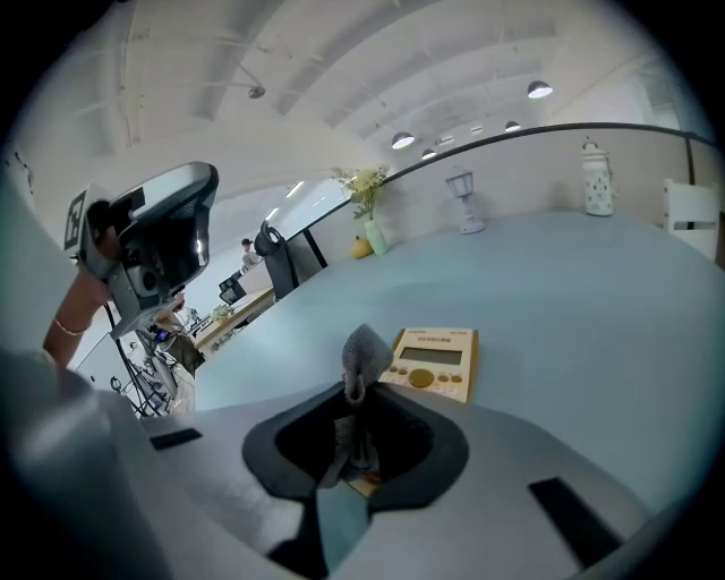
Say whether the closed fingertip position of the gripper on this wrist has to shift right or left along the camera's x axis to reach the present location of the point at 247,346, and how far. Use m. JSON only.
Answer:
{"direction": "left", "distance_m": 0.302}

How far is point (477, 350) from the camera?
0.127 meters

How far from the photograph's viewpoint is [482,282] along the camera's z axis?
0.730ft

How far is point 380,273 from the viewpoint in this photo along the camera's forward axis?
440mm

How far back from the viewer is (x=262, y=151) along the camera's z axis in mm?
2103

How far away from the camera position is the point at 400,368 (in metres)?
0.140

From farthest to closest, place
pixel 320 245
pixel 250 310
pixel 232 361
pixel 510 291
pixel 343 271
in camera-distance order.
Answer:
pixel 250 310, pixel 320 245, pixel 343 271, pixel 232 361, pixel 510 291

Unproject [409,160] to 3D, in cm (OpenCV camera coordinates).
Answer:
(159.2, -467.1, 492.6)

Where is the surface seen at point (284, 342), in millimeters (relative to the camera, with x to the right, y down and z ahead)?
(-159, 97, 322)

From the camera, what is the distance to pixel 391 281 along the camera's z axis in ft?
1.196

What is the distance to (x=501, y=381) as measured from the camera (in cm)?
10.4

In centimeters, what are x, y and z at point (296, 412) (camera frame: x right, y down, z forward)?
(-3.0, 5.3, 6.5)

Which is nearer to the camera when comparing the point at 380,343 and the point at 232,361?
the point at 380,343

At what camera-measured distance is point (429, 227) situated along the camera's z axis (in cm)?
57.9

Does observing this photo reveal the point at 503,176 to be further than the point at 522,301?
Yes

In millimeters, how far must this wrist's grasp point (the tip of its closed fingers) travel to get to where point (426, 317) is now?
142

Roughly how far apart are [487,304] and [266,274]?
1581 mm

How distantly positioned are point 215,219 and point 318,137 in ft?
10.232

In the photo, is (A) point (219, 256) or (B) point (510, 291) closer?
(B) point (510, 291)

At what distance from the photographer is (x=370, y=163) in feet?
13.184

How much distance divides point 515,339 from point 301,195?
19.523 feet

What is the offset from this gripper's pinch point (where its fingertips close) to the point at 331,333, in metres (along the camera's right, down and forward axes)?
(-0.047, 0.012, 0.174)

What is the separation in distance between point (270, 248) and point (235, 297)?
7.874ft

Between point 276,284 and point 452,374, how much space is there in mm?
1123

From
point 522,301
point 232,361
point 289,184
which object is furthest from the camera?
point 289,184

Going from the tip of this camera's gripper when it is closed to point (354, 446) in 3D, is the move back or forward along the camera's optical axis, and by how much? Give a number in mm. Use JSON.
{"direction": "back", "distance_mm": 19}

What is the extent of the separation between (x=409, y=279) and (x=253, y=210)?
5.389 metres
